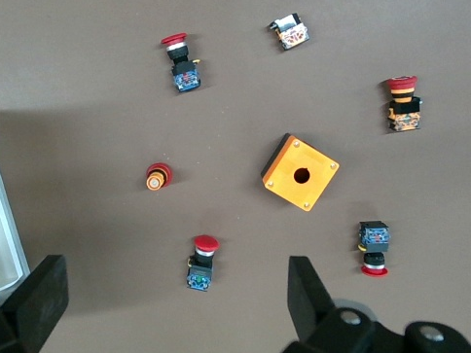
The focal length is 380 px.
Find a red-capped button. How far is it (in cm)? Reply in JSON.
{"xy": [204, 243], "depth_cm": 56.7}
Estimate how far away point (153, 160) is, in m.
0.570
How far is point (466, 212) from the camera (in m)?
0.568
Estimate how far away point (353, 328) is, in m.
0.101
